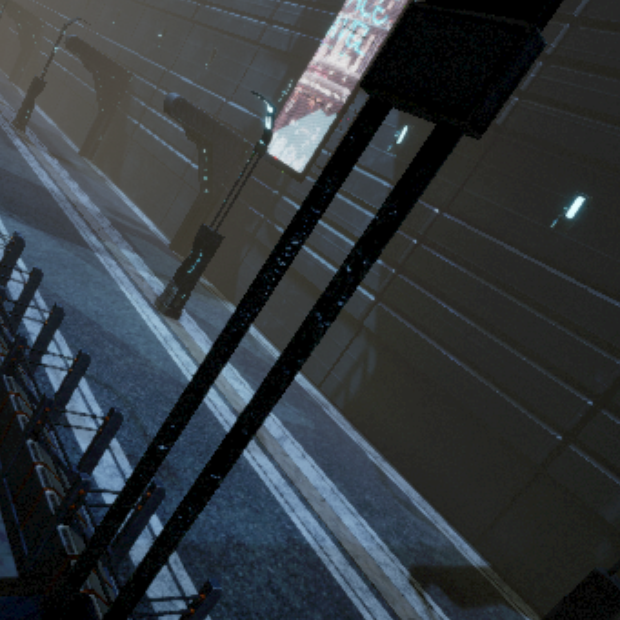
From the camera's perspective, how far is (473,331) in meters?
14.6

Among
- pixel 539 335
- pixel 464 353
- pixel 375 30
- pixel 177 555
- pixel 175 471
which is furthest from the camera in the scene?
pixel 375 30

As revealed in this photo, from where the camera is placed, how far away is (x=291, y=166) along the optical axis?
20764 millimetres

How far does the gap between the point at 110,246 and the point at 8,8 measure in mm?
33291

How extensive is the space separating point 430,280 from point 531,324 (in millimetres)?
2876

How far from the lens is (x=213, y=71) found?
25.7 meters

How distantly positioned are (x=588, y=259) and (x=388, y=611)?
897 cm

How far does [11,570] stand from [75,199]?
17694 millimetres

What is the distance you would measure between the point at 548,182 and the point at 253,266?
948 cm

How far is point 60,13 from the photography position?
4147cm

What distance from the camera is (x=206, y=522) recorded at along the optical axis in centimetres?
767

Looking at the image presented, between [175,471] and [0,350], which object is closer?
[0,350]

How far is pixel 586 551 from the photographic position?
1203 centimetres

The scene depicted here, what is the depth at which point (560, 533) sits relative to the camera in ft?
40.6

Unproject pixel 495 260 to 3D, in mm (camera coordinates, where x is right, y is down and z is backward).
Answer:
(4294, -1095, -14859)

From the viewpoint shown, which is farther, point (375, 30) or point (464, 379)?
point (375, 30)

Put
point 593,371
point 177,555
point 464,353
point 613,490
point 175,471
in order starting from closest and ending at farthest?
1. point 177,555
2. point 175,471
3. point 613,490
4. point 593,371
5. point 464,353

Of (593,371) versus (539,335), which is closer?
(593,371)

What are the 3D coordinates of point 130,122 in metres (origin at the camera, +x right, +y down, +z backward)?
(-9.17, -9.33, -29.08)

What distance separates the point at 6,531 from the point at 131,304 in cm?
901

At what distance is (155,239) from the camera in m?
22.6

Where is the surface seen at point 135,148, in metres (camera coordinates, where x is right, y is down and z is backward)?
(-8.72, -7.90, -28.45)

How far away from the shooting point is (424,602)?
9.52 metres
